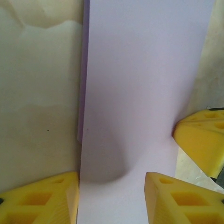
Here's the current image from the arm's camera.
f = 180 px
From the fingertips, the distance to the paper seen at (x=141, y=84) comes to 0.056 metres.
